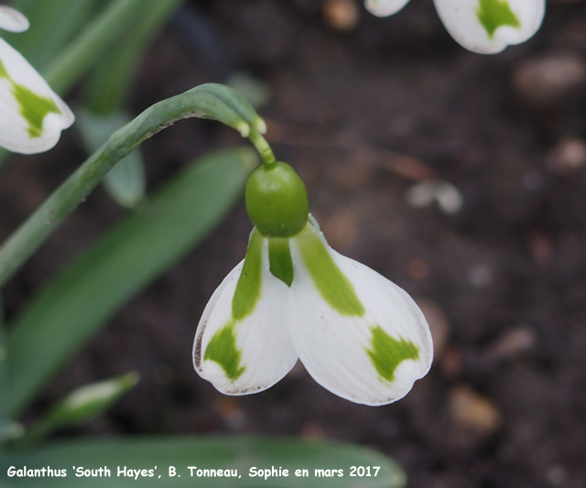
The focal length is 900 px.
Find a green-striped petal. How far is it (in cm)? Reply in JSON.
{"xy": [356, 335], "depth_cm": 9.2}
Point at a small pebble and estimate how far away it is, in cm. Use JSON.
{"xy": [472, 416], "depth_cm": 18.3}
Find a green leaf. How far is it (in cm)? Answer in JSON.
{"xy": [120, 268], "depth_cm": 15.3}
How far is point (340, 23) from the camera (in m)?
0.216
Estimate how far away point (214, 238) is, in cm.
19.9
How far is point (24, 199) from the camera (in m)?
0.190
